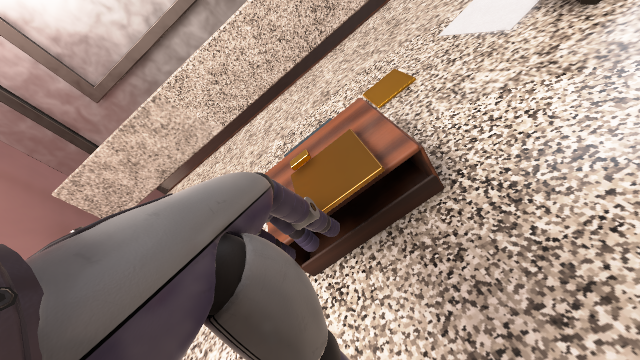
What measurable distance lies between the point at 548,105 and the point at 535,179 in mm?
93

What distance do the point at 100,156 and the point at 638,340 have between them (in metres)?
1.282

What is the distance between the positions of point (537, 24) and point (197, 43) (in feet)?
3.352

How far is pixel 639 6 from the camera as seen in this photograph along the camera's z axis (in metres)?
0.267

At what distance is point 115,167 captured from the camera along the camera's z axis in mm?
979

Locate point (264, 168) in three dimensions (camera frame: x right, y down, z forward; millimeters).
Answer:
(-123, -25, 569)

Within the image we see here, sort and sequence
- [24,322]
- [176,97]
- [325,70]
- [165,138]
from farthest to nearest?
1. [165,138]
2. [176,97]
3. [325,70]
4. [24,322]

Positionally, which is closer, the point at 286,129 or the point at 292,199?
the point at 292,199

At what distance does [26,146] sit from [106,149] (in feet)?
1.305

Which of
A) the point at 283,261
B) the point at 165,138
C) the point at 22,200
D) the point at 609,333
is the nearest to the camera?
the point at 283,261

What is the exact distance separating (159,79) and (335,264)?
3.510 feet

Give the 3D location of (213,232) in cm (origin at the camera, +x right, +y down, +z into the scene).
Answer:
(-3.1, 1.5, 7.6)

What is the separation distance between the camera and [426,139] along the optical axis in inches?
13.09

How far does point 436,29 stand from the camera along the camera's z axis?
1.601 ft

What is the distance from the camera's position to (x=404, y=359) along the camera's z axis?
204 mm

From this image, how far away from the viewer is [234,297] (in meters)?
0.073

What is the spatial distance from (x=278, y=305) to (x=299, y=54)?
96.5cm

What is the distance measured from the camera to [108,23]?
2.869 feet

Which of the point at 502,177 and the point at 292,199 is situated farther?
the point at 502,177

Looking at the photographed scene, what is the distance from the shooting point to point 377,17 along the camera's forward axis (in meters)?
0.725

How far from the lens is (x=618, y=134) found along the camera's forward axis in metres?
0.210

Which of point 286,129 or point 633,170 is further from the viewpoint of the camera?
point 286,129

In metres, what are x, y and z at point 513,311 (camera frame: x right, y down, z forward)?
(0.138, 0.094, 0.183)
